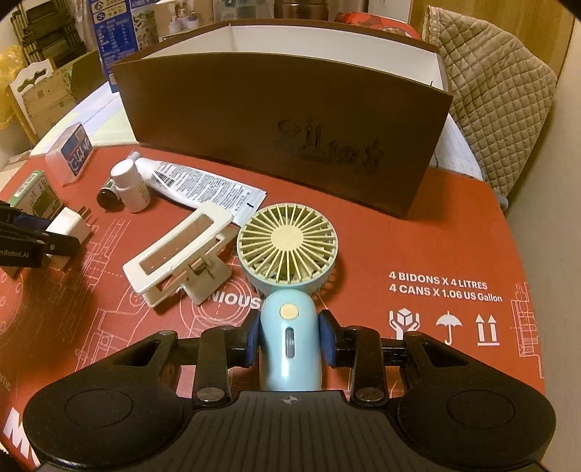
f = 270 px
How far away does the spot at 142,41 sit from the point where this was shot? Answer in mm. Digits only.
383
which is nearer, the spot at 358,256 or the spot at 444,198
spot at 358,256
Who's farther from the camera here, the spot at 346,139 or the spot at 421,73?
spot at 421,73
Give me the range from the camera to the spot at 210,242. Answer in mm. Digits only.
176
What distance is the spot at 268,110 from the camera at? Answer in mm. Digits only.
193
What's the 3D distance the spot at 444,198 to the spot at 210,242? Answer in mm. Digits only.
225
